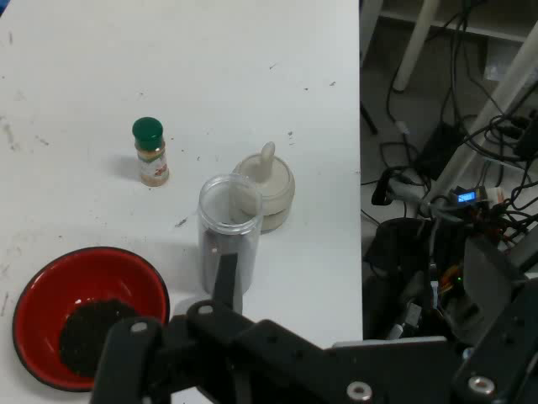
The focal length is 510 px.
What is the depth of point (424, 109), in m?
1.571
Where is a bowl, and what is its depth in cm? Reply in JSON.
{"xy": [92, 273], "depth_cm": 57.9}
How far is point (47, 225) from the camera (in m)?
0.644
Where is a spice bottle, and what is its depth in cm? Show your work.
Position in the image: (150, 143)
Edge pixels: (138, 154), (164, 149)
Size in the image = √((164 − 138)² + (154 − 149)²) = 26 px
True size ≈ 3.3 cm
Depth = focal length × true size / size in the image = 510 × 3.3 / 26 = 64.7 cm
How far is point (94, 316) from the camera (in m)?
0.578
